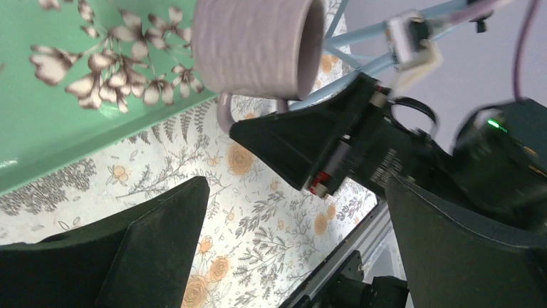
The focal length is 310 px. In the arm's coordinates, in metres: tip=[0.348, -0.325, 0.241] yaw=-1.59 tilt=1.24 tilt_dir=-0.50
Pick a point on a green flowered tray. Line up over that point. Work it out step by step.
Green flowered tray: pixel (99, 78)
Where the gripper would land: (107, 177)
Gap right in the picture ≈ -0.016 m
Gap up in the picture ≈ 0.093 m
Picture right, in the arm's axes = (cos(yaw), sin(yaw)) = (cos(-1.59), sin(-1.59)) = (-0.019, -1.000)
Picture up, in the arm's axes = (-sin(yaw), cos(yaw)) = (1.000, -0.019)
Move = gap right · picture right + gap up · picture up = -0.016 · (-0.019, -1.000) + 0.093 · (1.000, -0.019) = (0.093, 0.014) m
Target = tip + move = (0.348, -0.325) + (0.093, 0.014) = (0.441, -0.311) m
Length of the move = √(0.093² + 0.014²) = 0.094 m
Lined up before the move (within 0.02 m)? 0.094 ≥ 0.02, so no
